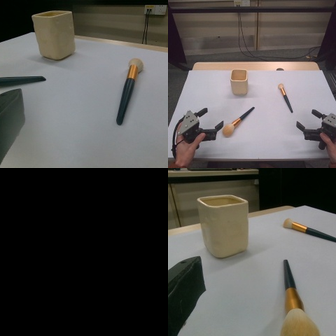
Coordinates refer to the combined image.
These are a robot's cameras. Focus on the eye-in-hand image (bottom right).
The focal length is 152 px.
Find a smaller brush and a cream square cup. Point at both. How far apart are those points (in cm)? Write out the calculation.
Smaller brush: at (312, 232), depth ≈ 42.2 cm
Cream square cup: at (222, 225), depth ≈ 27.3 cm
Offset in the image plane ≈ 21.4 cm
Depth offset = 42.2 − 27.3 = 14.9 cm
Straight-line distance = √(offset in the image plane² + depth offset²) = √(21.4² + 14.9²) = 26.1 cm
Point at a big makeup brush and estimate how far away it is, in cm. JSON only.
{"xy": [293, 302], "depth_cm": 19.3}
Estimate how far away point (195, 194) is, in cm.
142.0
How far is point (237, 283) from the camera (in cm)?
25.5
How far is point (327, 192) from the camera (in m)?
1.097
